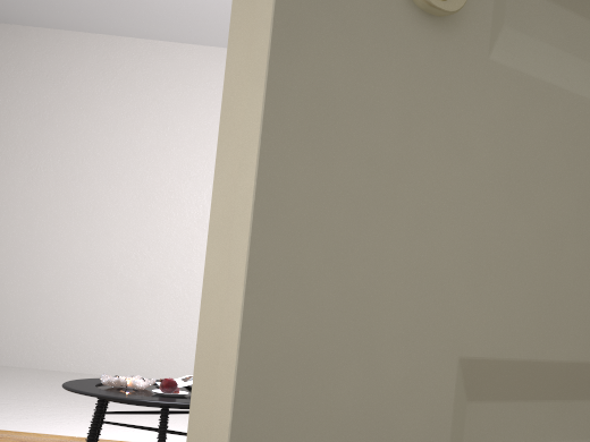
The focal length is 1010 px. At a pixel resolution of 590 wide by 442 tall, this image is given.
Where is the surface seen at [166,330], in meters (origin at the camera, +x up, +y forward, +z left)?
(-1.04, 9.76, 1.21)

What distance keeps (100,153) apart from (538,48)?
9710 millimetres

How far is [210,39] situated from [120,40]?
3.09 ft

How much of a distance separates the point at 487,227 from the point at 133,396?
14.1ft

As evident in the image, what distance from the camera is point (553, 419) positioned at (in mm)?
465

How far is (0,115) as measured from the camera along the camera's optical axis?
10073 millimetres

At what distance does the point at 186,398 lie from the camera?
186 inches

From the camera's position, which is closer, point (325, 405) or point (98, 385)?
point (325, 405)

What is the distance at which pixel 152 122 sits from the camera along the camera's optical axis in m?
9.92

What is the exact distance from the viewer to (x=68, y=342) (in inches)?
388

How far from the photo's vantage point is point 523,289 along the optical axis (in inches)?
17.0

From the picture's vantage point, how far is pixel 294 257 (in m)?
0.35

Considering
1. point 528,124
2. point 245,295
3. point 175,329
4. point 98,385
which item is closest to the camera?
point 245,295

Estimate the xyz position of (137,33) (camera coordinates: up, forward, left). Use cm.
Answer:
(173, 980, 143)

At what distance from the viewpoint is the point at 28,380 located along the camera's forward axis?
349 inches

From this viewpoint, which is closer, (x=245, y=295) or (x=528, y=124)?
(x=245, y=295)

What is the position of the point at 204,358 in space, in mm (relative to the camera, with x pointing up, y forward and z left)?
(-49, 366, 32)

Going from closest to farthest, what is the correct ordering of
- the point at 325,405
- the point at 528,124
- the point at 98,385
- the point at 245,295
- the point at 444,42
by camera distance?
the point at 245,295
the point at 325,405
the point at 444,42
the point at 528,124
the point at 98,385

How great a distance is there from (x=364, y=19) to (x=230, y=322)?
0.12 metres

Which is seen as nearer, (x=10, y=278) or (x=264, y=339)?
(x=264, y=339)

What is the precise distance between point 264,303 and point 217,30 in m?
9.11

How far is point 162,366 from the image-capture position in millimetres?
9738

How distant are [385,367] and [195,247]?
31.1 ft
